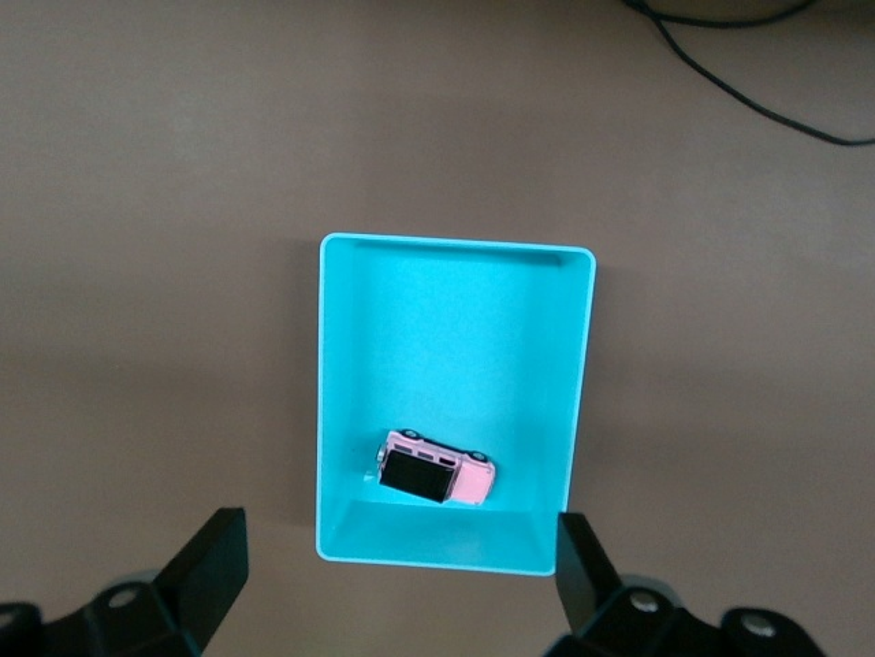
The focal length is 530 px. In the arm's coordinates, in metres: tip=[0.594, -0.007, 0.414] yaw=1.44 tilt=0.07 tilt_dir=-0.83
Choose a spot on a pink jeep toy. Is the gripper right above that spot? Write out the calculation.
Pink jeep toy: pixel (427, 468)
Where the gripper would land: (443, 323)
Gap right in the picture ≈ -0.017 m
Gap up in the picture ≈ -0.145 m
Picture right, in the arm's axes = (cos(yaw), sin(yaw)) = (cos(1.44), sin(1.44)) = (0.130, 0.991)
Picture up, in the arm's axes = (-sin(yaw), cos(yaw)) = (-0.991, 0.130)
Move = gap right · picture right + gap up · picture up = -0.017 · (0.130, 0.991) + (-0.145) · (-0.991, 0.130) = (0.141, -0.036) m
New position = tip + move = (0.594, -0.007) + (0.141, -0.036) = (0.735, -0.043) m
Length of the move = √(0.141² + (-0.036)²) = 0.146 m
Lined up (within 0.02 m)? 0.146 ≥ 0.02, so no
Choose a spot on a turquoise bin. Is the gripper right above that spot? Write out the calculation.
Turquoise bin: pixel (454, 338)
Where the gripper would land: (443, 323)
Gap right in the picture ≈ 0.012 m
Gap up in the picture ≈ -0.017 m
Picture right, in the arm's axes = (cos(yaw), sin(yaw)) = (cos(1.44), sin(1.44)) = (0.130, 0.991)
Picture up, in the arm's axes = (-sin(yaw), cos(yaw)) = (-0.991, 0.130)
Move = gap right · picture right + gap up · picture up = 0.012 · (0.130, 0.991) + (-0.017) · (-0.991, 0.130) = (0.018, 0.010) m
New position = tip + move = (0.594, -0.007) + (0.018, 0.010) = (0.612, 0.003) m
Length of the move = √(0.018² + 0.010²) = 0.021 m
Lined up (within 0.02 m)? 0.021 ≥ 0.02, so no
